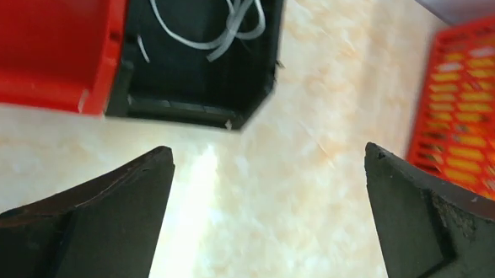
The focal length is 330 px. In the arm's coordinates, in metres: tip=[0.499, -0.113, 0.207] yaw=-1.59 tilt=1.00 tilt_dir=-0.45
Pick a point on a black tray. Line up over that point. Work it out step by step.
Black tray: at (179, 87)
Spot straight below the gripper: (161, 131)
Gap right in the picture ~ 0.015 m
Gap up in the picture ~ 0.042 m
Picture right, in the arm's axes = (cos(yaw), sin(yaw)) = (cos(-1.59), sin(-1.59)) = (-0.019, -1.000)
Picture up, in the arm's axes = (-sin(yaw), cos(yaw)) = (1.000, -0.019)
Move = gap right * picture right + gap up * picture up = 0.015 * (-0.019, -1.000) + 0.042 * (1.000, -0.019) = (0.042, -0.016) m
New position = tip + move = (0.499, -0.113) + (0.042, -0.016) = (0.541, -0.129) m
Length of the move = sqrt(0.042**2 + (-0.016)**2) = 0.045 m
Already lined up (within 0.02 m)? 0.045 >= 0.02, so no
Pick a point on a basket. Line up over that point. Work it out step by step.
Basket: at (471, 136)
Spot straight below the gripper: (161, 131)
Gap right in the picture ~ 0.350 m
Gap up in the picture ~ -0.013 m
Picture right, in the arm's axes = (cos(yaw), sin(yaw)) = (cos(-1.59), sin(-1.59)) = (-0.019, -1.000)
Picture up, in the arm's axes = (-sin(yaw), cos(yaw)) = (1.000, -0.019)
Move = gap right * picture right + gap up * picture up = 0.350 * (-0.019, -1.000) + (-0.013) * (1.000, -0.019) = (-0.020, -0.350) m
New position = tip + move = (0.499, -0.113) + (-0.020, -0.350) = (0.479, -0.463) m
Length of the move = sqrt((-0.020)**2 + (-0.350)**2) = 0.351 m
Already lined up (within 0.02 m)? 0.351 >= 0.02, so no
